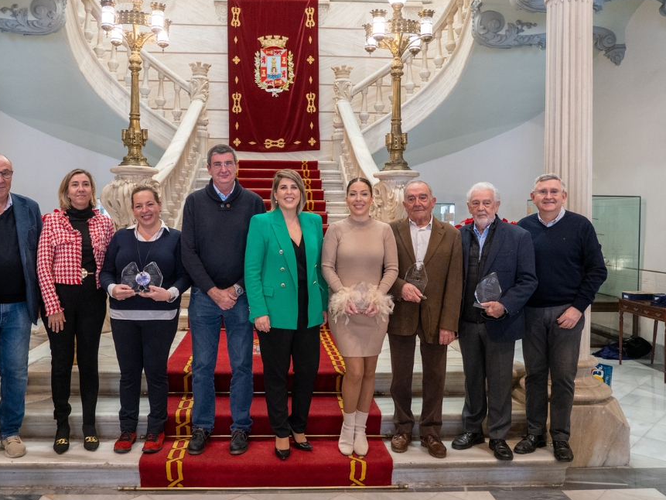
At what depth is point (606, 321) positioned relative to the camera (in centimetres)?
759

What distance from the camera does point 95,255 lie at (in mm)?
3241

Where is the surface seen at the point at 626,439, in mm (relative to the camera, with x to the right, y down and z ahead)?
(1780, 1147, 3842)

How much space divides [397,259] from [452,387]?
1.35m

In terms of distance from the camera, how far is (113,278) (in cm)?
321

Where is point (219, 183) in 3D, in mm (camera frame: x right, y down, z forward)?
(-611, -355, 3206)

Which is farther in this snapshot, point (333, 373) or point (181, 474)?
point (333, 373)

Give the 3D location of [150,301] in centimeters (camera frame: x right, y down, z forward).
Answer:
(-97, 27, 318)

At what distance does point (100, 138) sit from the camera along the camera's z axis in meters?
8.43

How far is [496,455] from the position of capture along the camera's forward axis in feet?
11.5

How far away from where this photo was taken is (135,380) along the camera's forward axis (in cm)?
330

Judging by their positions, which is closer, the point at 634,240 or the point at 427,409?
the point at 427,409

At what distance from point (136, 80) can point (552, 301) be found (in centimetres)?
400

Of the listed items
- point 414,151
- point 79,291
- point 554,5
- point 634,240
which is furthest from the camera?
point 414,151

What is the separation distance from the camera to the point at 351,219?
3.27 m

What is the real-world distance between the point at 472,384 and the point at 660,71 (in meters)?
4.83

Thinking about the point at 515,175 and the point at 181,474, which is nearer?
the point at 181,474

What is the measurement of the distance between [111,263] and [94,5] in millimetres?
5207

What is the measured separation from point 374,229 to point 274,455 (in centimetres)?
137

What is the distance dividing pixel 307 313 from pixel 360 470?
917 millimetres

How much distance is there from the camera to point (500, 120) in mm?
8747

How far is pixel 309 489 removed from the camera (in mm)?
3296

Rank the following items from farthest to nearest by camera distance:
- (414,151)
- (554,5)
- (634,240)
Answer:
(414,151) → (634,240) → (554,5)
